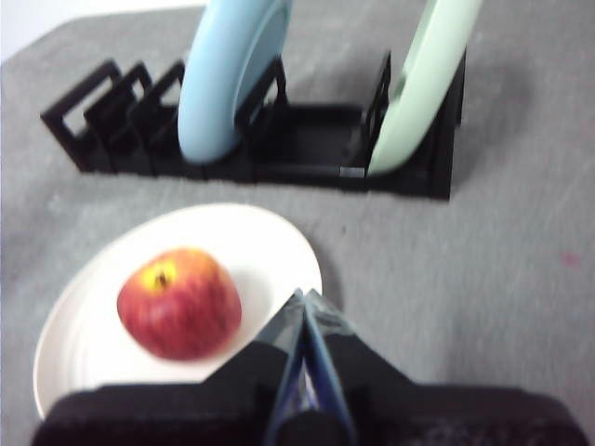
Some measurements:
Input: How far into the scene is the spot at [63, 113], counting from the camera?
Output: From the viewpoint of this photo, the spot at [63, 113] is 439 millimetres away.
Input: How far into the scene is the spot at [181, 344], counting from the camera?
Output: From the viewpoint of this photo, the spot at [181, 344] is 250 millimetres away.
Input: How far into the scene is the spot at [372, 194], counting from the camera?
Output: From the viewpoint of this photo, the spot at [372, 194] is 365 millimetres away.
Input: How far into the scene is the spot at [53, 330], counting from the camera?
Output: From the viewpoint of this photo, the spot at [53, 330] is 303 millimetres away.
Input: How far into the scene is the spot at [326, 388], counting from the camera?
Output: From the viewpoint of this photo, the spot at [326, 388] is 88 millimetres away.
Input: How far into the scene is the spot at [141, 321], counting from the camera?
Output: From the viewpoint of this photo, the spot at [141, 321] is 244 millimetres away.
